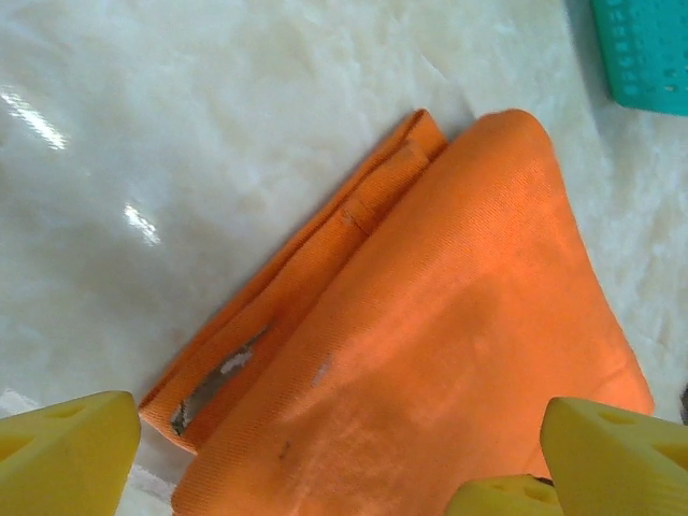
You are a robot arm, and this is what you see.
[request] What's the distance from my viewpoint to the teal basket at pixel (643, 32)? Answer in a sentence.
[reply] I'd estimate 26.8 cm.
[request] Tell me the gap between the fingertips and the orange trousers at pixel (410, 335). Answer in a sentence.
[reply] I'd put it at 11.8 cm.
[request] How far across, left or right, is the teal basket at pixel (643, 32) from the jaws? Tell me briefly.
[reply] Roughly 19.4 cm right for the teal basket at pixel (643, 32).
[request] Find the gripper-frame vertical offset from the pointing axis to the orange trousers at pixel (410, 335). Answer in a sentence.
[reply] The gripper's vertical error to the orange trousers at pixel (410, 335), expressed in its own frame, is 5.1 cm down.
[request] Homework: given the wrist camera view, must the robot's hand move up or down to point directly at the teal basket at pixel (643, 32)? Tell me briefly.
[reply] Up, toward the teal basket at pixel (643, 32).
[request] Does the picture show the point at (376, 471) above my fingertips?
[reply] No.
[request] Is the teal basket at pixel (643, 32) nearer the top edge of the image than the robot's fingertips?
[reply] Yes.
